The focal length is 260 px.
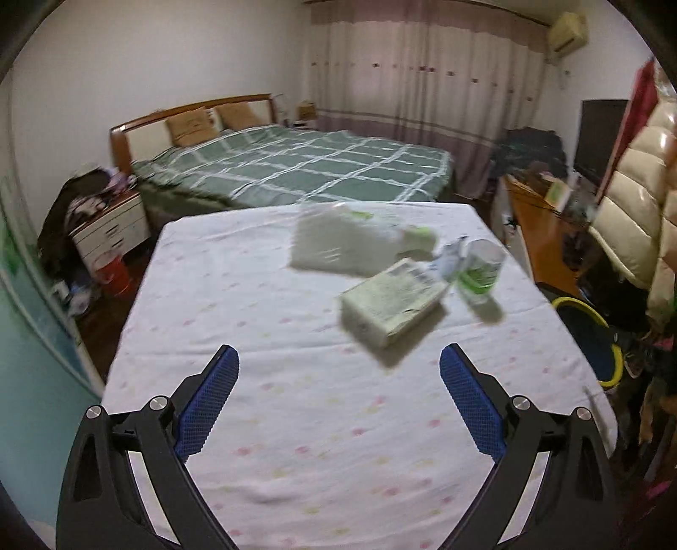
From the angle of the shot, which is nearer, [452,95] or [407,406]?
[407,406]

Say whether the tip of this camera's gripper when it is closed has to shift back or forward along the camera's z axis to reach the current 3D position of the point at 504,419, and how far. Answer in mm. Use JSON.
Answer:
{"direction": "back", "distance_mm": 70}

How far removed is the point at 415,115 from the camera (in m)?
2.46

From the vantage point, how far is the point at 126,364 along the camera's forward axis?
0.711 ft

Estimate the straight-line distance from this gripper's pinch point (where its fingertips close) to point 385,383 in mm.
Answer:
128

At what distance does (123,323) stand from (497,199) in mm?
2768

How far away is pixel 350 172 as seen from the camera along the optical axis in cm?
125.2

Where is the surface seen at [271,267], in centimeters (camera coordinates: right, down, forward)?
(-9.0, -1.6, 35.9)

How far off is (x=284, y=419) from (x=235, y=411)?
0.05 meters

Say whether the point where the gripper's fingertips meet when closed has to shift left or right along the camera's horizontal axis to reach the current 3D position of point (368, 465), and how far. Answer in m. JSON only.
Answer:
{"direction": "right", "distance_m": 0.027}

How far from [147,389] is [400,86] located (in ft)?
10.82

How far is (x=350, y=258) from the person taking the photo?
356 mm

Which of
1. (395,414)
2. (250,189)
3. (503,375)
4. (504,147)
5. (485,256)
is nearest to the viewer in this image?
(395,414)

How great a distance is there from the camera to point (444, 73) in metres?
2.01

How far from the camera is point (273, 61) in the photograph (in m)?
2.25

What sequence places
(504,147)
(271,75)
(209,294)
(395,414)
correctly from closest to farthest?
(395,414) < (209,294) < (504,147) < (271,75)

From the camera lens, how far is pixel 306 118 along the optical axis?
3.04 m

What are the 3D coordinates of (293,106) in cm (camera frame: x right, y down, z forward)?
(-56.3, -231.4, 291.7)

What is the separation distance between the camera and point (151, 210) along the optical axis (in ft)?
4.64

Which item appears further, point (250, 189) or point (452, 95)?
point (452, 95)

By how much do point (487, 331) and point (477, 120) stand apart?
2935mm

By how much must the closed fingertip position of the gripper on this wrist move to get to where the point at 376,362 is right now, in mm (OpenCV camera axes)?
(41, 49, 119)

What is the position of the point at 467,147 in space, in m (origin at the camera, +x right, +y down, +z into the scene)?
(1.467, -1.461, 2.367)

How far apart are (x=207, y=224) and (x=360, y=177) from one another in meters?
0.92

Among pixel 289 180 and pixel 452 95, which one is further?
pixel 452 95

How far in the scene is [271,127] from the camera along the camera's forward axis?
7.212 ft

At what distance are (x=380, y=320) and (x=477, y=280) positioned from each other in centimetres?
15.3
